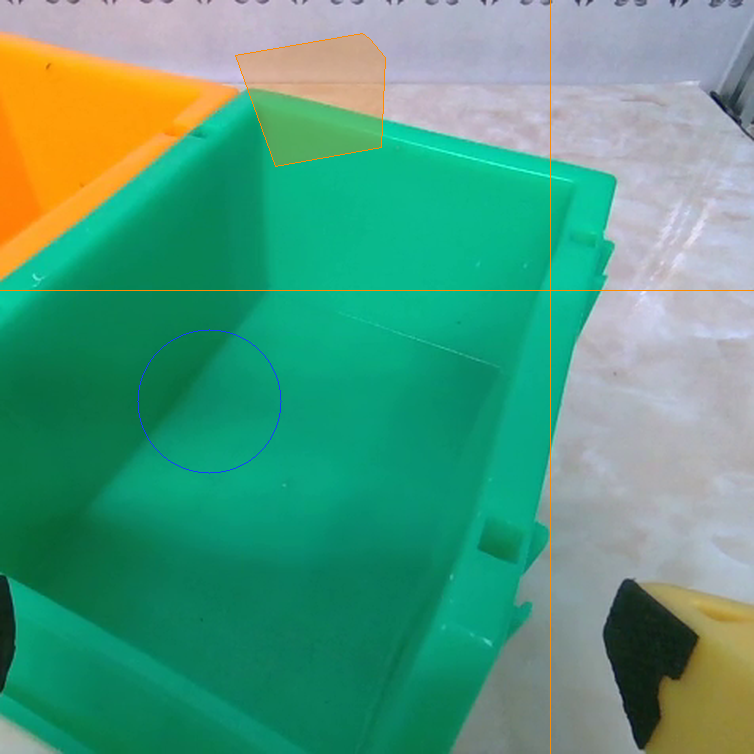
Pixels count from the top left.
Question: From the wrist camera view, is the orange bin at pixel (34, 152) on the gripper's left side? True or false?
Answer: True.

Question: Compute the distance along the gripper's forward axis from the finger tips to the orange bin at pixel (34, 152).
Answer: Roughly 20.5 cm.

